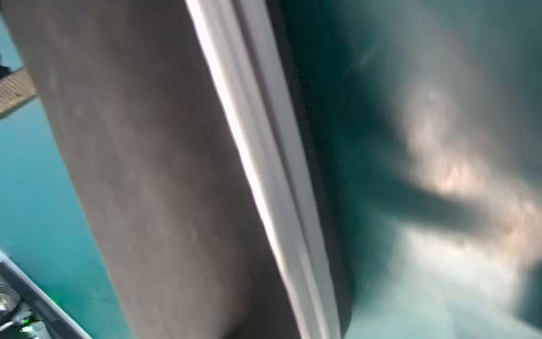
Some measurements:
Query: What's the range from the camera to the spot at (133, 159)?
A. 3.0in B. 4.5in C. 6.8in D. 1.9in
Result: B
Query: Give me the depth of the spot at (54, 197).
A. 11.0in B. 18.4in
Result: A
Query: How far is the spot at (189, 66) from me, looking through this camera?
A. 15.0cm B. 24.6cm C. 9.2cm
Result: C
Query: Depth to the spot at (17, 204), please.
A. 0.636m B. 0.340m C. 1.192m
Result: B
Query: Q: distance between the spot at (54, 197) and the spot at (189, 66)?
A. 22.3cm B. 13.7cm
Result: A
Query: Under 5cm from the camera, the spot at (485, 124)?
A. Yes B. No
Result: B
